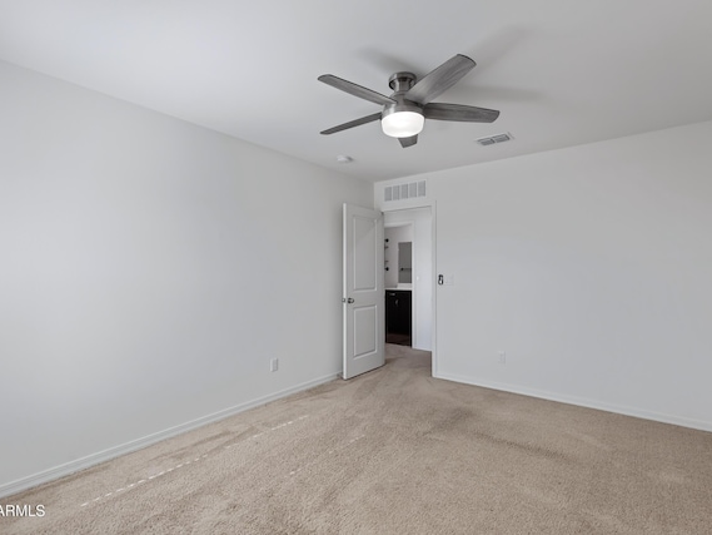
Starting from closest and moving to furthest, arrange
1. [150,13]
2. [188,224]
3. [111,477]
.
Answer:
[150,13] < [111,477] < [188,224]

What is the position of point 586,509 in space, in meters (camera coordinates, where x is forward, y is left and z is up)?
(2.03, -1.22, -1.28)

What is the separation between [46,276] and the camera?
7.68 ft

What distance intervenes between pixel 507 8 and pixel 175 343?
119 inches

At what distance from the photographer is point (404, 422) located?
3177 millimetres

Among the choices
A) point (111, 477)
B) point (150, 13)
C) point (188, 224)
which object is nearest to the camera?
point (150, 13)

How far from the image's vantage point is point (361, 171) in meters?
4.49

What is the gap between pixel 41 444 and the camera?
231cm

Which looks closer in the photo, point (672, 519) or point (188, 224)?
point (672, 519)

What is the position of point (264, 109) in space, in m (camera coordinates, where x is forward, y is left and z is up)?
(2.83, 0.67, 1.17)

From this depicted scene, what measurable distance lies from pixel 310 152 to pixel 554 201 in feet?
8.05

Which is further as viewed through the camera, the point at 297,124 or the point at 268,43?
the point at 297,124

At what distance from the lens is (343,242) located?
4.50m

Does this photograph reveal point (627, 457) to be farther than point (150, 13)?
Yes

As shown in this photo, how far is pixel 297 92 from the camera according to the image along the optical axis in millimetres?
2542

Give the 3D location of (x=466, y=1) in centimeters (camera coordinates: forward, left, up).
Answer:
(169, -49, 117)

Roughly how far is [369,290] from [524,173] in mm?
2196

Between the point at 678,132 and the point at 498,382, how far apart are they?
277 centimetres

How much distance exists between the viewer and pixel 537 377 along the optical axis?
383 cm

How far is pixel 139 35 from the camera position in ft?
6.38

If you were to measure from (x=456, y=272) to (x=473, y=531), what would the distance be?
2.87m

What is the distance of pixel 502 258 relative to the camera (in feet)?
13.3

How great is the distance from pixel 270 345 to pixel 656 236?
3.56 metres
